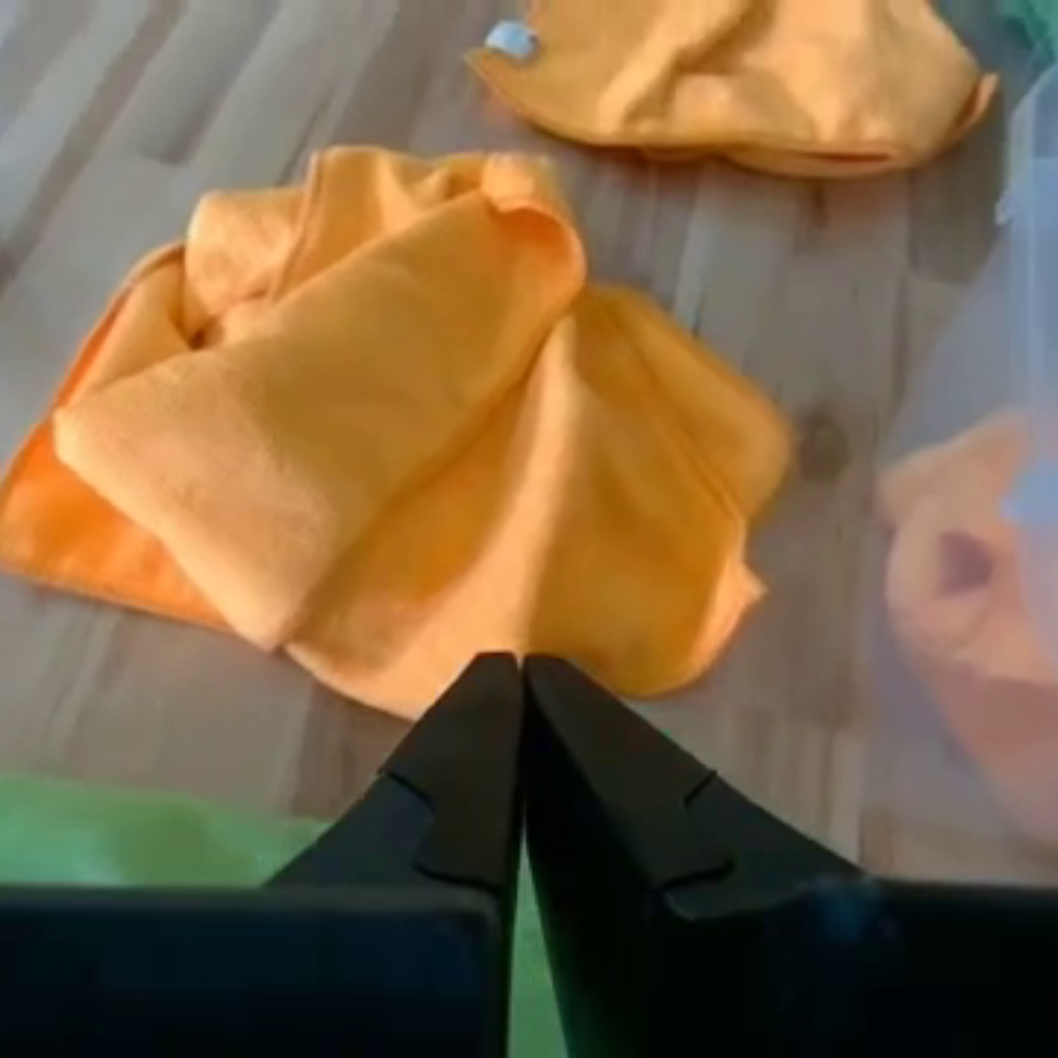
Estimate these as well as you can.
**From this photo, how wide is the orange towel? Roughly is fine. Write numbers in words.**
Twenty-five centimetres.

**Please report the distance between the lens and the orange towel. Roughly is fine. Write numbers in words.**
Thirty-two centimetres.

